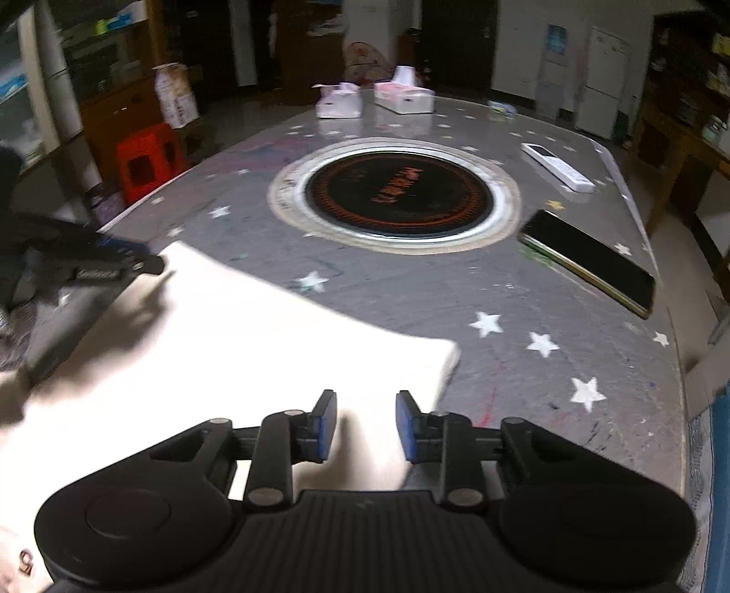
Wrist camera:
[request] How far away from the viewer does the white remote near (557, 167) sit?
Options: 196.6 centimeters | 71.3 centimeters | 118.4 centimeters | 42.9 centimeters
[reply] 42.9 centimeters
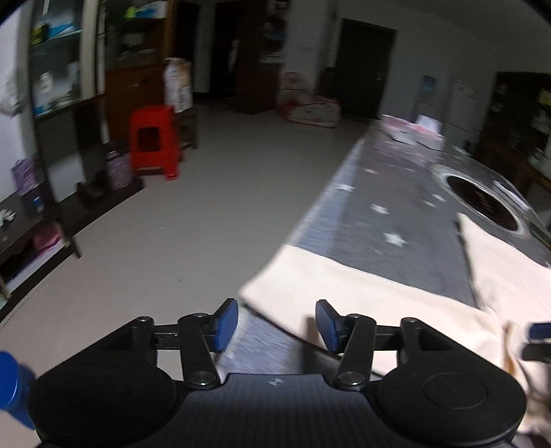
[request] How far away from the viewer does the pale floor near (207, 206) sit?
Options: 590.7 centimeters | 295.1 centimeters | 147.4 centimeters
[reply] 147.4 centimeters
